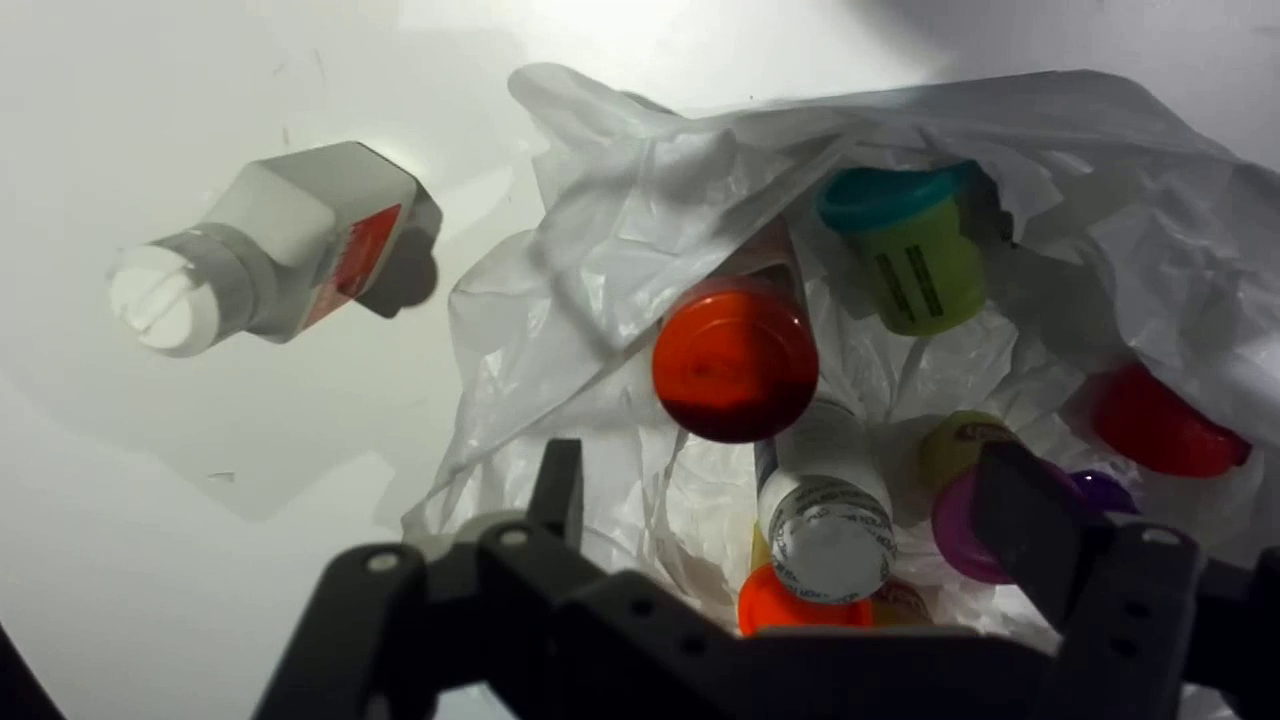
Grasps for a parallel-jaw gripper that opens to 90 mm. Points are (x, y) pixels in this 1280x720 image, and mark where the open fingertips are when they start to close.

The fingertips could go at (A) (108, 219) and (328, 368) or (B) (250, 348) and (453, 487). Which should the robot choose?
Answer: A

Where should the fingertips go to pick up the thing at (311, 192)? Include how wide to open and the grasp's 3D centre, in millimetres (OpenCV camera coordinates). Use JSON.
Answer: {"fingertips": [[150, 188], [322, 335]], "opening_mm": 62, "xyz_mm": [-119, -30, 217]}

